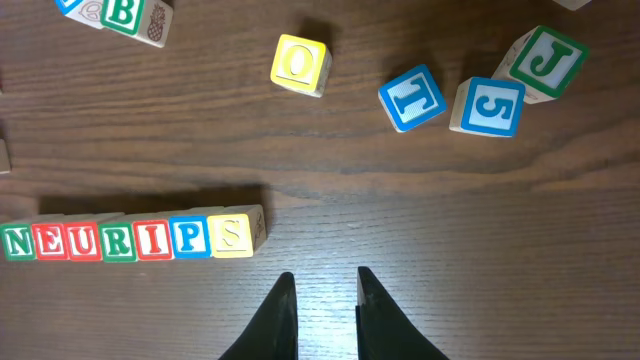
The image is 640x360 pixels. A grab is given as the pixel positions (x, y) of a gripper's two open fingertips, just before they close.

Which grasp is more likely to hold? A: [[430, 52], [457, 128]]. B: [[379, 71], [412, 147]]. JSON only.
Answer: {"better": "B", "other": "blocked"}

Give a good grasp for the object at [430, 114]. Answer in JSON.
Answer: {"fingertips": [[372, 123], [446, 81]]}

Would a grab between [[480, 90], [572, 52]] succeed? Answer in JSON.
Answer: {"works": false, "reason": "finger_hits_object"}

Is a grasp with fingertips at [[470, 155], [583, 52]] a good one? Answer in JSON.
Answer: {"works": true}

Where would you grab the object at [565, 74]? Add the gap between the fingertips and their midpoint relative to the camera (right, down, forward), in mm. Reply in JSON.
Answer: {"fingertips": [[471, 59], [534, 127]], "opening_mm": 58, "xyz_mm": [116, -53, 201]}

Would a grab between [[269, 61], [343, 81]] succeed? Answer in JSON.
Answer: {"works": true}

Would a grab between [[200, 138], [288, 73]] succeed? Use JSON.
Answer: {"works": false, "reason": "finger_hits_object"}

